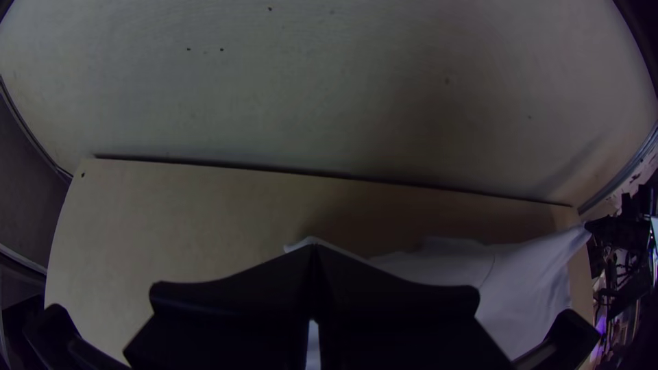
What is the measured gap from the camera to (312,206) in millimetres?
262

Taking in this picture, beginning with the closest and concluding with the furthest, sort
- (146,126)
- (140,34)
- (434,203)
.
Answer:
(140,34), (146,126), (434,203)

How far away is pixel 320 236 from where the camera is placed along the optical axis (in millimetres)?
244

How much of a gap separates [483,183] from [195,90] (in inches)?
15.97

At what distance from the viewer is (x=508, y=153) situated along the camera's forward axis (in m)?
0.248

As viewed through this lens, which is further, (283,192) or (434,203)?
(434,203)

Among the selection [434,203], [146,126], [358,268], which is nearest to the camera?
[358,268]

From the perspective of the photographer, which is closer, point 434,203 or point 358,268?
point 358,268

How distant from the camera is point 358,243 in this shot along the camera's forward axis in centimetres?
24.8

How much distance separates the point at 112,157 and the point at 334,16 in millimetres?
356

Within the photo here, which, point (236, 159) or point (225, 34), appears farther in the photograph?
point (236, 159)

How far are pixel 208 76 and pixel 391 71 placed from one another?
0.519 feet

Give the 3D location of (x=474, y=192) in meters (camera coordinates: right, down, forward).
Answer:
(0.266, 0.008, 0.328)

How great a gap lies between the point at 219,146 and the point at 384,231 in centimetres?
21.3

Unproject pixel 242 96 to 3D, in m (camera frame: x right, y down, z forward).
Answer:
(-0.066, -0.084, 0.201)

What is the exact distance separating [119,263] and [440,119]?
37.5 centimetres

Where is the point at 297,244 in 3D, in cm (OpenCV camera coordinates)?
(-1.6, 5.7, 23.2)

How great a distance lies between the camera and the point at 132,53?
14.0 centimetres

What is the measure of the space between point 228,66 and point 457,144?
0.260m

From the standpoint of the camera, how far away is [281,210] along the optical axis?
9.92 inches

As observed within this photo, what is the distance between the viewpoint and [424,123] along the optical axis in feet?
0.732

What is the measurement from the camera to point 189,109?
0.208 meters

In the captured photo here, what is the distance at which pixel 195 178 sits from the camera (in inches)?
9.83
